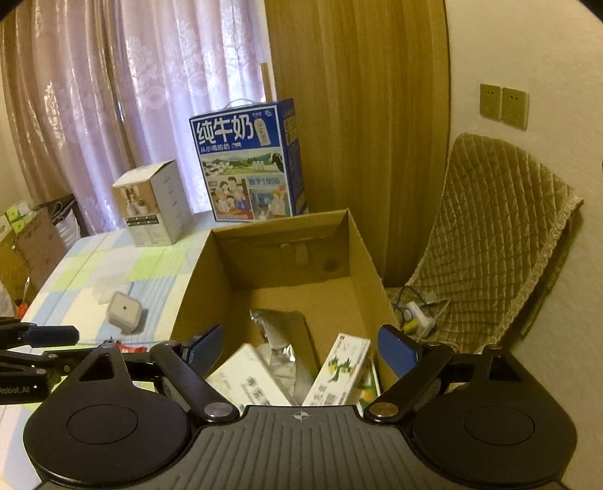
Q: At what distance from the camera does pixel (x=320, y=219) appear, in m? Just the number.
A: 0.403
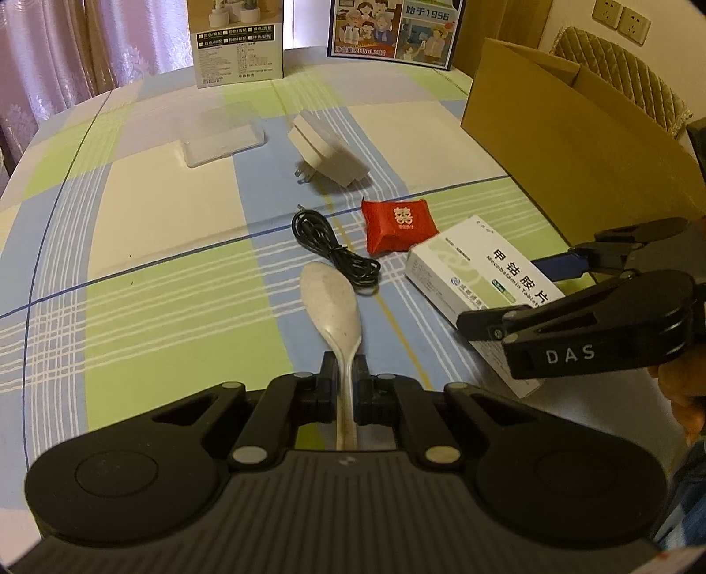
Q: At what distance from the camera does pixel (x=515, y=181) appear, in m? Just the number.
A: 0.315
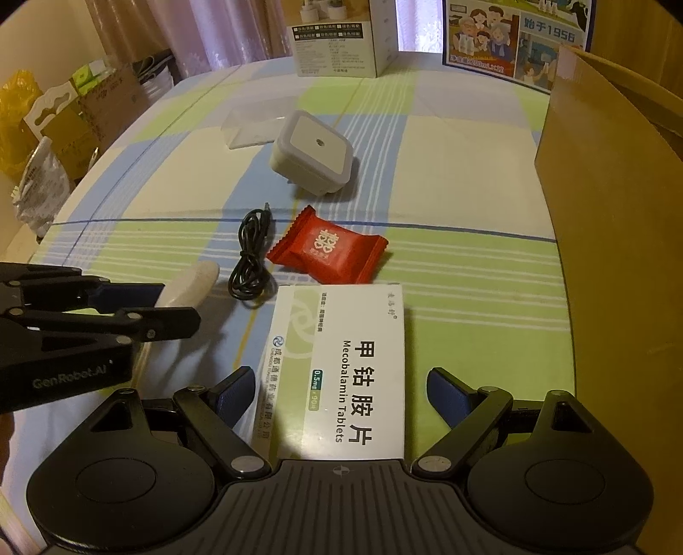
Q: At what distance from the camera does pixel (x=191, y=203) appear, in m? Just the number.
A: 0.275
